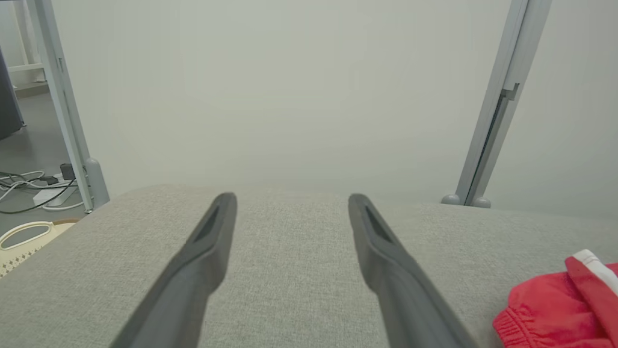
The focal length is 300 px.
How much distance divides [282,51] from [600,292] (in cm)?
60.6

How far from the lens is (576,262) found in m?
0.233

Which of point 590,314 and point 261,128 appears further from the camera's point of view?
point 261,128

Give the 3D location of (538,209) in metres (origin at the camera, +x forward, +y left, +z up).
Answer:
(0.696, -0.543, -0.085)

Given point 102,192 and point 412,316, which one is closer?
point 412,316

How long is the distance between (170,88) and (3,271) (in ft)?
1.866

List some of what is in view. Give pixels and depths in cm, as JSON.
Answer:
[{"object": "garment", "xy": [578, 336], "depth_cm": 17.9}]

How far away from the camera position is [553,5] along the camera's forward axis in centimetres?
53.1

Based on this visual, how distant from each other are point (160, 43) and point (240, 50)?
0.613ft

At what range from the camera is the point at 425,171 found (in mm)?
695

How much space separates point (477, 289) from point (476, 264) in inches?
1.54

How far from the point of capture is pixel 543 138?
2.065 feet

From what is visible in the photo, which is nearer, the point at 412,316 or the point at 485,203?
the point at 412,316

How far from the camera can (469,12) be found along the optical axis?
0.555 m

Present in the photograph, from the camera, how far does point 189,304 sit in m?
0.065

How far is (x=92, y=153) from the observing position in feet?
2.643

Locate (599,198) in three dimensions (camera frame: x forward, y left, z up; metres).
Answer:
(0.664, -0.665, -0.056)

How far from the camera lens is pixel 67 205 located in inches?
41.14
